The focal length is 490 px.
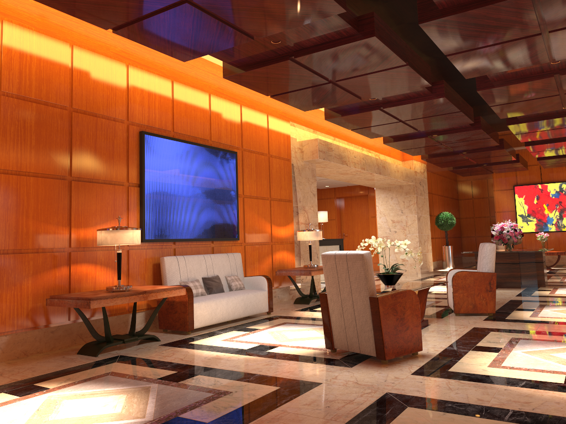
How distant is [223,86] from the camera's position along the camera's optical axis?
8028mm

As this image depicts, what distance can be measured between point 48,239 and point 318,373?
3.22 metres

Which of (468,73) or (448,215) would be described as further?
(448,215)

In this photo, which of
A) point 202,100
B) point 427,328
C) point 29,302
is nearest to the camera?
point 29,302

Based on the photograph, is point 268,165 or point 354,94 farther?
point 268,165

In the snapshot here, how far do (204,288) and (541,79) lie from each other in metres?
5.67

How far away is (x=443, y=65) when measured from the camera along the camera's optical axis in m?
8.86

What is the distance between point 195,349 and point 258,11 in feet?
11.3

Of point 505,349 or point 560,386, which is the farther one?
point 505,349

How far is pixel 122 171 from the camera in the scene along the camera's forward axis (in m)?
6.14

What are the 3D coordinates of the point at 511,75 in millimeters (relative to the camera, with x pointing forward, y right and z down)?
(7158, 3332, -1705)

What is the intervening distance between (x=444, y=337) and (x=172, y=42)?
432 cm

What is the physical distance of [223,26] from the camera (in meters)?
5.01

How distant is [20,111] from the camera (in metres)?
5.10

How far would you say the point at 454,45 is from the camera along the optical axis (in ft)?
18.7

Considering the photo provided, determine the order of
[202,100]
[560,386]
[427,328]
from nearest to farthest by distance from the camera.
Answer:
[560,386] < [427,328] < [202,100]

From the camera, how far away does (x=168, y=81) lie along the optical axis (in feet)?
22.8

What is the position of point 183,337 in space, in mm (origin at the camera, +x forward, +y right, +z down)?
(5720, -1159, 1697)

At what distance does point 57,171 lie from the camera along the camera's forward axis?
5388 mm

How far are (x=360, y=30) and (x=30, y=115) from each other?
3697 millimetres

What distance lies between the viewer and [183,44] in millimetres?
5425

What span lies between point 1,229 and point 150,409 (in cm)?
272

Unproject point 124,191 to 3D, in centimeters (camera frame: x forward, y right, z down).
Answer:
(614, -198, -1)
